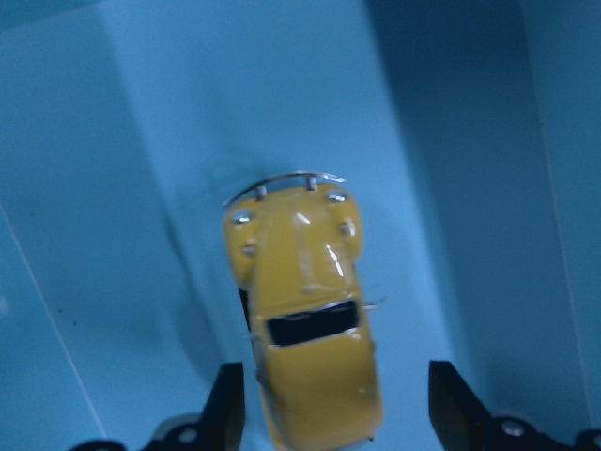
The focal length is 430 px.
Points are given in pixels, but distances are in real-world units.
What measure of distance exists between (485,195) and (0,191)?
19.0cm

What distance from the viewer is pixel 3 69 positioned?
15.5 cm

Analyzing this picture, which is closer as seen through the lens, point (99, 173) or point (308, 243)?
point (308, 243)

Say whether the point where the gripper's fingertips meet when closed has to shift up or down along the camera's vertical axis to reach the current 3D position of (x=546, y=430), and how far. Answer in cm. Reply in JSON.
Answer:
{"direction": "down", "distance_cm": 3.9}

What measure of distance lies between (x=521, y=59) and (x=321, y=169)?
0.09 metres

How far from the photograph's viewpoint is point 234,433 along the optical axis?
0.410 ft

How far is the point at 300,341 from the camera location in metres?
0.13

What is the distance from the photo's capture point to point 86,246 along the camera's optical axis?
0.17 metres

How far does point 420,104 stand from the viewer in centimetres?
17.1

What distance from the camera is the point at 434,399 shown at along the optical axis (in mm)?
139

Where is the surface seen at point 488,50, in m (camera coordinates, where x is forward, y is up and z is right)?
(0.169, 0.067, 0.071)

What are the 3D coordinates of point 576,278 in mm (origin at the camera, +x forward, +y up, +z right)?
(187, -24, 117)

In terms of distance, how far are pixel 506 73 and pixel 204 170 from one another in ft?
0.41

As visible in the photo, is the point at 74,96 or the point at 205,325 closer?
the point at 74,96

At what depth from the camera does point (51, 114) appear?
0.523ft

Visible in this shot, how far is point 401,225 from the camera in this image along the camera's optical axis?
0.590ft

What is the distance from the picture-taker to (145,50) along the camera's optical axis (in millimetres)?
158

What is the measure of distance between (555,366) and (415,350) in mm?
68

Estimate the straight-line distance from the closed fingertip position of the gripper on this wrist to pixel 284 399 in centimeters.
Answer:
3.0

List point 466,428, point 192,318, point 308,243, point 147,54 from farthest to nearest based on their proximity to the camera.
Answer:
point 192,318 → point 147,54 → point 308,243 → point 466,428

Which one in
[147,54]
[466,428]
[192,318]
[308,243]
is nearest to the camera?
[466,428]

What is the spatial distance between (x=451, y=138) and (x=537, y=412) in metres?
0.14

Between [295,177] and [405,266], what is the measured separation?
60 mm

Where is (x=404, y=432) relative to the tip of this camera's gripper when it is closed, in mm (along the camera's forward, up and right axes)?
(40, -37, 34)

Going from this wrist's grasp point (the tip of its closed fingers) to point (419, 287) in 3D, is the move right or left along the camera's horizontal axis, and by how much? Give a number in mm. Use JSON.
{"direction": "right", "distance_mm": 38}

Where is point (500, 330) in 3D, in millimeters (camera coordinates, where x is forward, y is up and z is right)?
(193, -48, 87)

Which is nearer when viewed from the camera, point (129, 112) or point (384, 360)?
point (129, 112)
